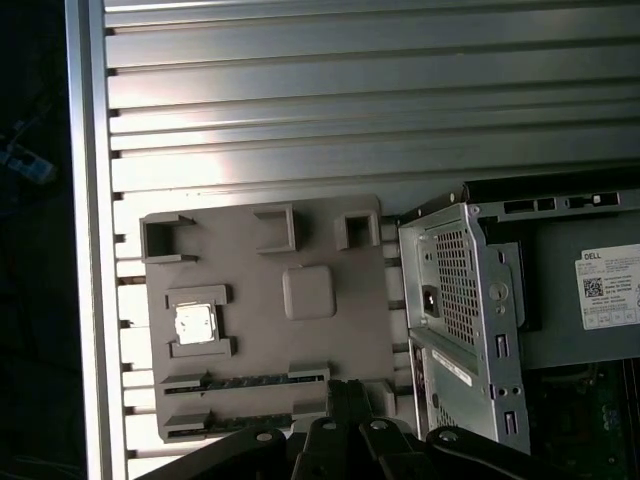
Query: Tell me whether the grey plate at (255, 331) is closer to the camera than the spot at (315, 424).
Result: no
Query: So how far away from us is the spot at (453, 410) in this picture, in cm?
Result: 25.3 cm
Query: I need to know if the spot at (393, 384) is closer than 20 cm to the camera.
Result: no
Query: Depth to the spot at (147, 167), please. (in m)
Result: 0.371 m
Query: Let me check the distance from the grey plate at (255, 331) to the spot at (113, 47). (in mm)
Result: 302 mm
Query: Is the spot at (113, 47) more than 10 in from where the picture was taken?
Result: yes
